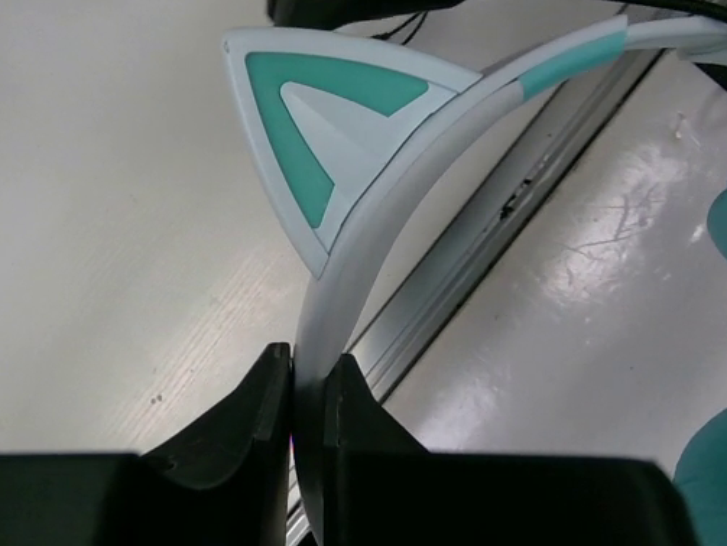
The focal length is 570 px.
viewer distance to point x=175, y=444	8.4 centimeters.
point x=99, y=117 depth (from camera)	39.3 centimeters.
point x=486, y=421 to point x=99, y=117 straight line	34.4 centimeters.
